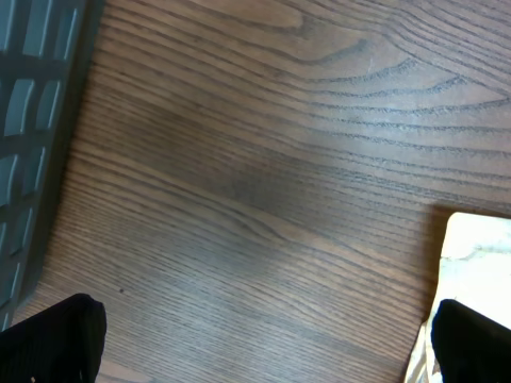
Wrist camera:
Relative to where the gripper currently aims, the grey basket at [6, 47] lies 10 cm left and 6 cm up.
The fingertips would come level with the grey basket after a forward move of 7 cm.
